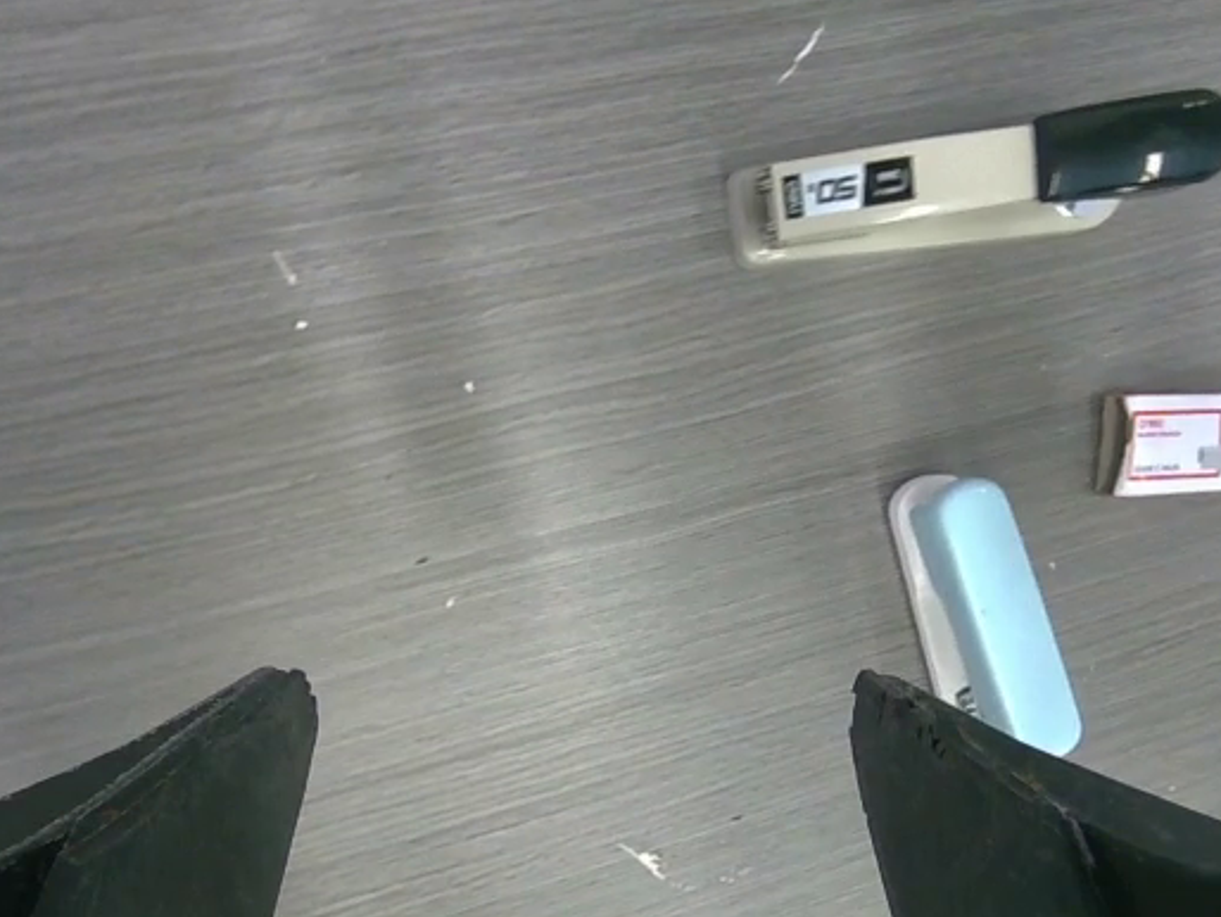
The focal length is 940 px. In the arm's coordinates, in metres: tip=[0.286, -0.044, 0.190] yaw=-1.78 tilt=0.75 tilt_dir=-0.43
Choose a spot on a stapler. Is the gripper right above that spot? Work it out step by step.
Stapler: at (1058, 172)
Where the gripper would land: (475, 547)
Gap right in the image: about 0.172 m
Gap up in the image: about 0.118 m
Image right, in the arm's axes = (cos(yaw), sin(yaw)) = (cos(-1.78), sin(-1.78)) = (-0.208, -0.978)
Image up, in the arm's axes = (-sin(yaw), cos(yaw)) = (0.978, -0.208)
Move = gap right * image right + gap up * image up = 0.172 * (-0.208, -0.978) + 0.118 * (0.978, -0.208) = (0.080, -0.193) m
Goal = tip + move = (0.286, -0.044) + (0.080, -0.193) = (0.366, -0.237) m
Length of the move = sqrt(0.080^2 + (-0.193)^2) = 0.209 m
Lined up (within 0.02 m)? 0.209 >= 0.02, so no
